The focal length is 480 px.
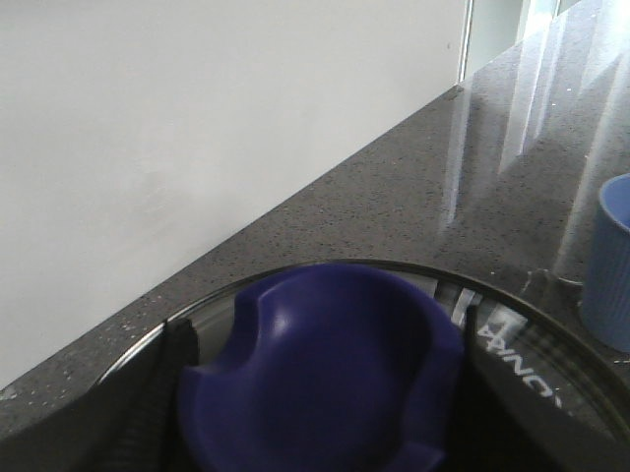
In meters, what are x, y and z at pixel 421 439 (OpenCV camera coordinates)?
(0.018, 0.038, 0.084)

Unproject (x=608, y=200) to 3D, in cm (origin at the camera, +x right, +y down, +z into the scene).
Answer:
(18.7, -1.0, 31.3)

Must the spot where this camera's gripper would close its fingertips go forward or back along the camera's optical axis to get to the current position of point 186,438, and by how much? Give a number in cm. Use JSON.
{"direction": "back", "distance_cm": 3.0}

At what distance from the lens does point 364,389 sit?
0.103 m

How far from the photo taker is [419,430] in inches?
3.39

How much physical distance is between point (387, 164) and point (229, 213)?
0.203m

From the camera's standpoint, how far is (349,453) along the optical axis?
0.092 meters

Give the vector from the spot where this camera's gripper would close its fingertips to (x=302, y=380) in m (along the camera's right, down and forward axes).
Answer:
(-0.002, 0.002, -0.011)

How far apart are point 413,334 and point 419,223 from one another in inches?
14.53

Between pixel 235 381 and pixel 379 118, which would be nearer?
pixel 235 381

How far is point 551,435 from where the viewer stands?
7.2cm

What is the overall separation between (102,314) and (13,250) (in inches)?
3.61

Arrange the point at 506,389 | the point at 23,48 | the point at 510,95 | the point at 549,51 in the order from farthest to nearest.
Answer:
the point at 549,51
the point at 510,95
the point at 23,48
the point at 506,389

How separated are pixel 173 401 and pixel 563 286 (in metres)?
0.374

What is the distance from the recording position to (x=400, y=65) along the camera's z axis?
1.870ft

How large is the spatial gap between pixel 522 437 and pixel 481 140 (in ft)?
1.821

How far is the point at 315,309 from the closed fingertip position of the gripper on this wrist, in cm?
1.1

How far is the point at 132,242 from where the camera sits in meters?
0.351

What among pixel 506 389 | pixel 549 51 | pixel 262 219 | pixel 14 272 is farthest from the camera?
pixel 549 51

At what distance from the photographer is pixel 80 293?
333 mm

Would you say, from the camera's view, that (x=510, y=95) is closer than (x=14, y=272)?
No

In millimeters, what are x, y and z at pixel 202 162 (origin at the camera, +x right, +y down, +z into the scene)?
(-89, -42, 383)

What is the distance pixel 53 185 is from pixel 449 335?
10.50 inches

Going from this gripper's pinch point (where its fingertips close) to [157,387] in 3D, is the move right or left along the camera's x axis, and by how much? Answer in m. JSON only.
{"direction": "left", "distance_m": 0.028}

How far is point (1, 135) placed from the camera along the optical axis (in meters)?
0.260

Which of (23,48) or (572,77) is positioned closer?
(23,48)

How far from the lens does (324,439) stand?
95mm
